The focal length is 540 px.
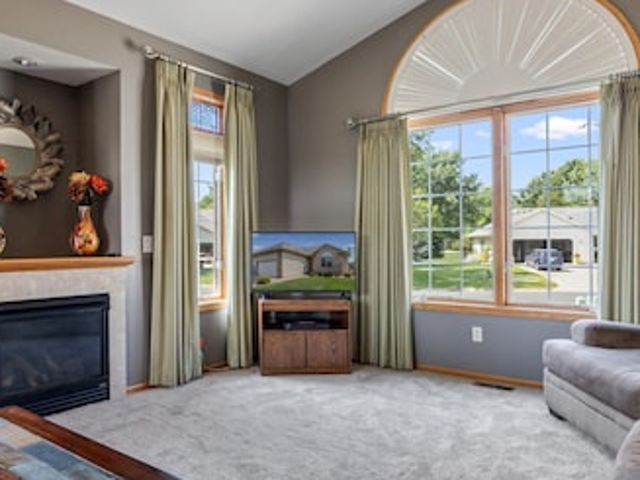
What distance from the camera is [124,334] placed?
369cm

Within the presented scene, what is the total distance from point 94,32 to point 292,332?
272 centimetres

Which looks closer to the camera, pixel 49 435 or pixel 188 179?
pixel 49 435

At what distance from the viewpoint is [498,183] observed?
459 centimetres

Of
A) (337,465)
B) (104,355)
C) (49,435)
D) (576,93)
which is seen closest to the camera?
(49,435)

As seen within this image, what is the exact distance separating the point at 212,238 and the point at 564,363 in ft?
9.29

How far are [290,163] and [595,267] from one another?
2747mm

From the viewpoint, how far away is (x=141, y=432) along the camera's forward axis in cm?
297

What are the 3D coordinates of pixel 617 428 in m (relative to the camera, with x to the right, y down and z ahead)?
(1.42, 0.92, 2.88)

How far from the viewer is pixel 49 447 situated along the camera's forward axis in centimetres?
152

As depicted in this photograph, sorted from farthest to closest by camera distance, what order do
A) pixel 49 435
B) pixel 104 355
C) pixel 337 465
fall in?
pixel 104 355 → pixel 337 465 → pixel 49 435

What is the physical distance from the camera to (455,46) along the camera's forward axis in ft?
15.2

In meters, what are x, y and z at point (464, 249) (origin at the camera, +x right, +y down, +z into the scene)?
(1.16, 0.08, 4.72)

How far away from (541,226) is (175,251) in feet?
9.26

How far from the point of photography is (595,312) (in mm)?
4206

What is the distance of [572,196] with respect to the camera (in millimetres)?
4340

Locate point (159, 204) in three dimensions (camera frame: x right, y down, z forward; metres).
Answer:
(-1.23, -0.26, 3.90)

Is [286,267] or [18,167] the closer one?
[18,167]

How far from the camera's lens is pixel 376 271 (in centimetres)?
483

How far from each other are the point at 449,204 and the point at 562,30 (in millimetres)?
1504

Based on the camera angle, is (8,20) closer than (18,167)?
Yes

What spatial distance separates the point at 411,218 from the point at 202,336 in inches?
82.2

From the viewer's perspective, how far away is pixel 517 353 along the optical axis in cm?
437
